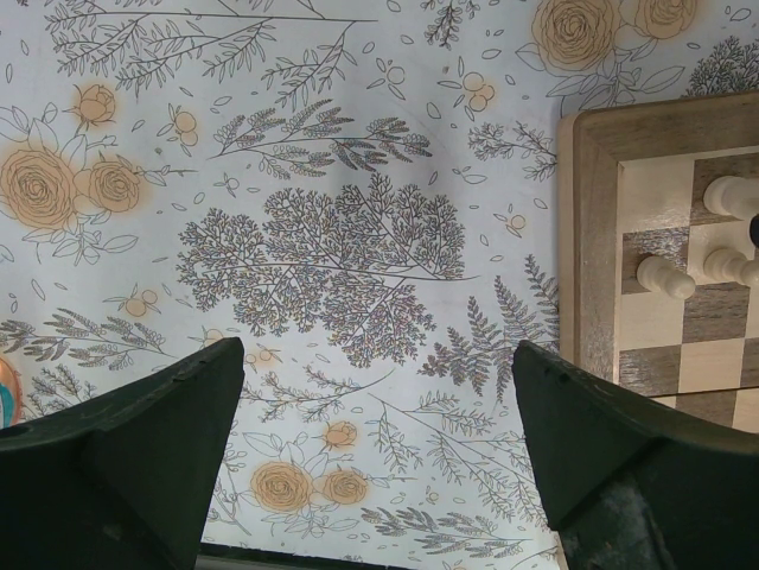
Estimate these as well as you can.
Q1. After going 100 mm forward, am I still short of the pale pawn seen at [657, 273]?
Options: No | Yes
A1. No

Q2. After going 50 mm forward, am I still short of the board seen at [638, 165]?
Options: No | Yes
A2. Yes

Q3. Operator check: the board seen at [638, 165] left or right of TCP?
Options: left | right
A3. right

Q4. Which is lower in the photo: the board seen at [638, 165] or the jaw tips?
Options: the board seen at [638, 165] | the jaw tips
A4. the jaw tips

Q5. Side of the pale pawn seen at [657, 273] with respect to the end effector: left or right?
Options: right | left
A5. right

